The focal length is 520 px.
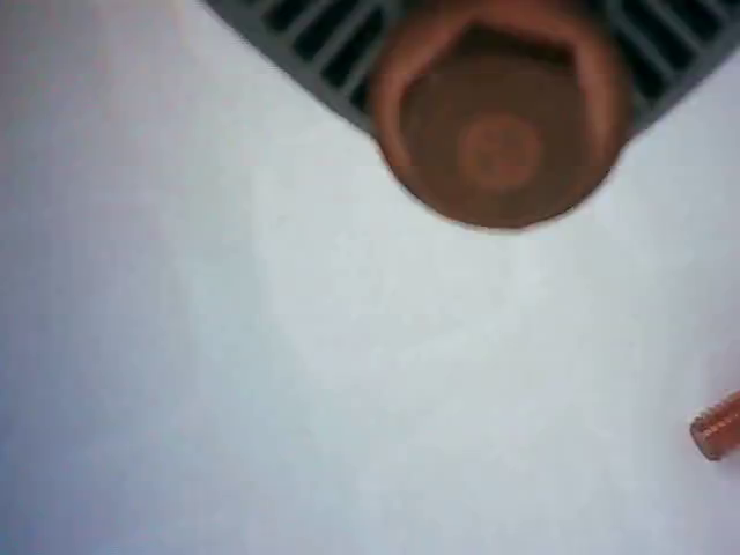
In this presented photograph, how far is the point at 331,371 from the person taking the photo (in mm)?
253

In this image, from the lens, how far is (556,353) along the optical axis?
24.9 cm

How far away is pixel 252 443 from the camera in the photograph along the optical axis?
0.266 m

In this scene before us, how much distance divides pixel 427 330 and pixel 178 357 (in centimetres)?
11.9

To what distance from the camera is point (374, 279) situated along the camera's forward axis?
238mm

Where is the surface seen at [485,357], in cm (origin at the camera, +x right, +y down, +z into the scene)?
(6.1, 4.1, 25.0)

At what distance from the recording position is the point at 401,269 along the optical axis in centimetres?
23.7

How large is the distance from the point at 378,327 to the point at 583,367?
99 mm

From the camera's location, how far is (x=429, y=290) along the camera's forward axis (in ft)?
0.787

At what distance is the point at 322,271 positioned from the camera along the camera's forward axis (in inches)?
9.34

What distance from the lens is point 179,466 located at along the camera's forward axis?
27.1 cm

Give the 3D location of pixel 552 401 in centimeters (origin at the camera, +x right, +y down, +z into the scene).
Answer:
(9.4, 6.4, 25.6)

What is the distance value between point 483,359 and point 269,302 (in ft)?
0.343

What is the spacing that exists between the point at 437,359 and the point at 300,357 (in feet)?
0.216

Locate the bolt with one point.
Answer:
(496, 152)
